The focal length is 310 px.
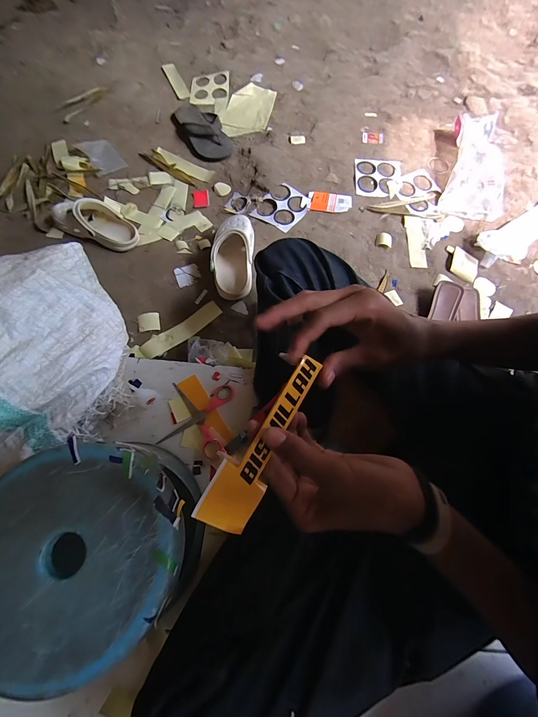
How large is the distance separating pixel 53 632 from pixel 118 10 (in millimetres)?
1866

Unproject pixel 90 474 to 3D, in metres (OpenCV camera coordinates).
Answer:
(-0.201, 0.130, 0.344)

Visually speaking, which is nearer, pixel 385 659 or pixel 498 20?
pixel 385 659

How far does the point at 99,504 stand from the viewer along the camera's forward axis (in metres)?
0.34

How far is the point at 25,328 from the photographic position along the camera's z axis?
43.1 cm

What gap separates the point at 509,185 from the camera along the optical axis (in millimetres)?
867

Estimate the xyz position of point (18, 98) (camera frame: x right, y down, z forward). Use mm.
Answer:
(-803, -836, 979)

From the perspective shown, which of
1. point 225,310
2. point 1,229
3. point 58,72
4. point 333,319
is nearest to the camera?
point 333,319

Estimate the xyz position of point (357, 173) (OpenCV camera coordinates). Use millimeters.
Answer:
(254, -534, 878)

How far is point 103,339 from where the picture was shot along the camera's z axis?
1.597ft

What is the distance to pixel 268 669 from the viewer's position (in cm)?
29.4

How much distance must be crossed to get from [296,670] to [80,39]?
1837 mm

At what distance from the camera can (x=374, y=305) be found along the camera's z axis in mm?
261

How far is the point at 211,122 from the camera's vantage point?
939 millimetres

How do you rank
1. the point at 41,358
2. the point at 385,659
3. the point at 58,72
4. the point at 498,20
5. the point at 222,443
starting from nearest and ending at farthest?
the point at 385,659 < the point at 41,358 < the point at 222,443 < the point at 58,72 < the point at 498,20

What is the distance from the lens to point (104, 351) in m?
0.48

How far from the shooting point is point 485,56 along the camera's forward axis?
3.595 feet

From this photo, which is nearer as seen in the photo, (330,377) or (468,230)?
(330,377)

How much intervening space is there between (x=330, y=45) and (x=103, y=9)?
35.37 inches

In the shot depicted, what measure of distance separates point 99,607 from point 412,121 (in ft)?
4.40

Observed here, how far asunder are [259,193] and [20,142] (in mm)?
757

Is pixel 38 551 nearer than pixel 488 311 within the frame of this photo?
Yes

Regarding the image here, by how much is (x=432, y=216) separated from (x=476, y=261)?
171 mm
